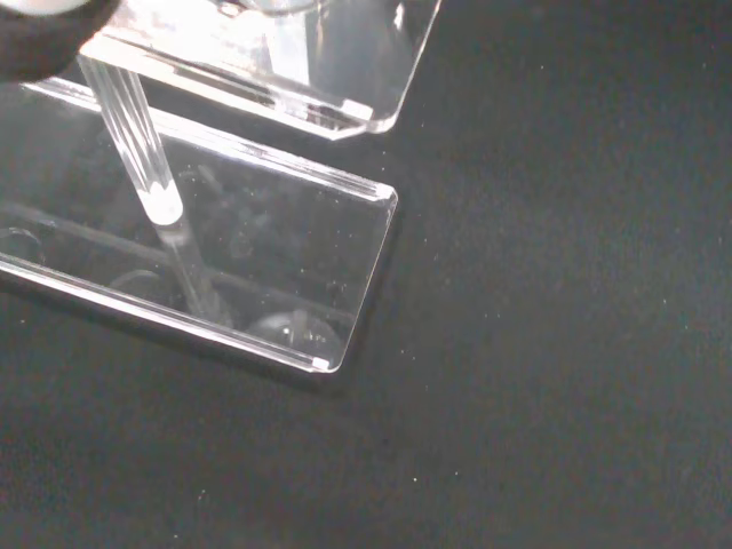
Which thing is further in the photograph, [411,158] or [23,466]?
[411,158]

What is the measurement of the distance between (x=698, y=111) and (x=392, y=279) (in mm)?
192

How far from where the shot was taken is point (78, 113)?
0.341 m

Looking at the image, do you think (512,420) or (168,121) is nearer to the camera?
(512,420)

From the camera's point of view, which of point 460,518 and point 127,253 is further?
point 127,253

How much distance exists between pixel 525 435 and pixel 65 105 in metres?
0.266

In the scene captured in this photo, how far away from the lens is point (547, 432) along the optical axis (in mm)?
302

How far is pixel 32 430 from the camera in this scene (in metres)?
0.287

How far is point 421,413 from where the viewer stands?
0.301 meters

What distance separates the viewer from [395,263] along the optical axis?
12.85 inches

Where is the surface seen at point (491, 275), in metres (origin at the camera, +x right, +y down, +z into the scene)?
(0.057, 0.000, 0.328)

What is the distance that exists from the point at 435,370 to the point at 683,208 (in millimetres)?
153

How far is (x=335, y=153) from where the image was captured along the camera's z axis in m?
0.346

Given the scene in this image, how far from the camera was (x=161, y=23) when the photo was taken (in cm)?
15.2

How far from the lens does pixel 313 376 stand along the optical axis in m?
0.303

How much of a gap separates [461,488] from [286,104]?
0.197 metres

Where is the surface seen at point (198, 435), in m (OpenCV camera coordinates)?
(-0.071, 0.066, 0.291)

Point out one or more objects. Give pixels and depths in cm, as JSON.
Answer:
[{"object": "post", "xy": [137, 144], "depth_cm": 26.4}]
